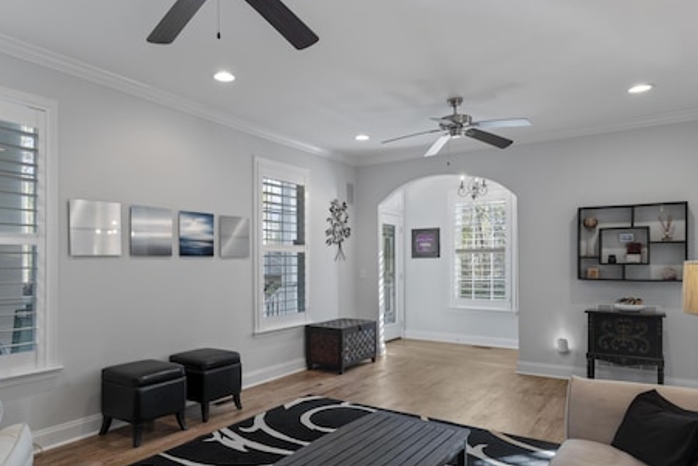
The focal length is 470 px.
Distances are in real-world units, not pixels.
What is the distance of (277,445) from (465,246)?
5304 mm

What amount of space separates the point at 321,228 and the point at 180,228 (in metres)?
2.33

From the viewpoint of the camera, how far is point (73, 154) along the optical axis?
11.3 feet

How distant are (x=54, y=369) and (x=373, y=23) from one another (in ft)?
10.6

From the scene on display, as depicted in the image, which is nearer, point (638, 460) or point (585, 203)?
point (638, 460)

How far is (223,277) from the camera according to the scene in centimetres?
469

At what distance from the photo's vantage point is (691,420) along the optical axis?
2094 mm

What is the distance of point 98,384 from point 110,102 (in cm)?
226

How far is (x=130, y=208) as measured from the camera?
12.5ft

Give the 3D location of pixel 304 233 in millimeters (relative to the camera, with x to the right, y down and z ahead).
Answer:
(-580, 10, 5923)

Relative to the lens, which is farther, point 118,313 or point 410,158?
point 410,158

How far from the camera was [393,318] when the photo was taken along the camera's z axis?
26.4ft

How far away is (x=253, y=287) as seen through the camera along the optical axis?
16.5 feet

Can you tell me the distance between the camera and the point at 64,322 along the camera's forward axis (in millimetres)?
3300

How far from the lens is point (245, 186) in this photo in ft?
16.5

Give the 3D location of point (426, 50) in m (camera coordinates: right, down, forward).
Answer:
(0.53, -1.28, 3.46)

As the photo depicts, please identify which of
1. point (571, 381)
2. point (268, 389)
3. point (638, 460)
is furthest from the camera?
point (268, 389)

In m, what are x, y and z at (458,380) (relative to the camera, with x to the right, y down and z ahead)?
(1.23, 1.68, 5.39)

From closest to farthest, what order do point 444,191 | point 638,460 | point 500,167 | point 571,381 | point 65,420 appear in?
point 638,460 → point 571,381 → point 65,420 → point 500,167 → point 444,191

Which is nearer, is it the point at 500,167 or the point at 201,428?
the point at 201,428

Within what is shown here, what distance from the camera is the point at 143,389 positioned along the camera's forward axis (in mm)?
3255

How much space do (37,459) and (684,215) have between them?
6.12 meters

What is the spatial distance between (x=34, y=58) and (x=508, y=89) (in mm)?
3737
